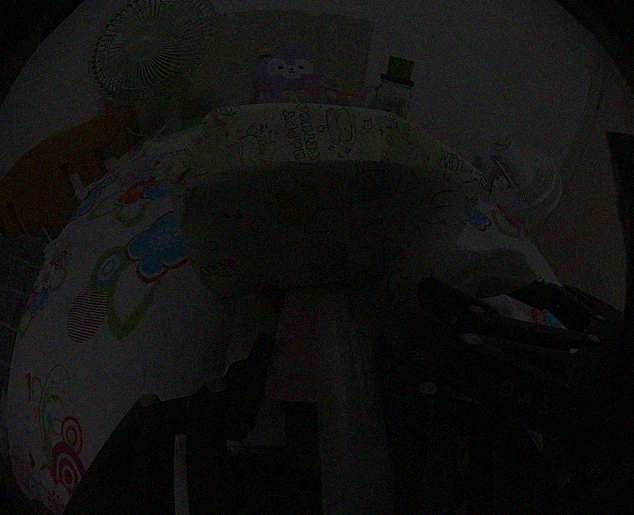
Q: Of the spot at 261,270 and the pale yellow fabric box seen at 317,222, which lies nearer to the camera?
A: The pale yellow fabric box seen at 317,222.
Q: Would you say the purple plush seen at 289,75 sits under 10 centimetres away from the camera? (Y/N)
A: N.
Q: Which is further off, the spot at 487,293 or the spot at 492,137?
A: The spot at 492,137.
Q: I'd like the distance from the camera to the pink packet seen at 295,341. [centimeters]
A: 13.2 centimetres.
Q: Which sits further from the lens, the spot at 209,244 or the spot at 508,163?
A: The spot at 508,163.
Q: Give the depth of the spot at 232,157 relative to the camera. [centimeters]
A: 21.6 centimetres.
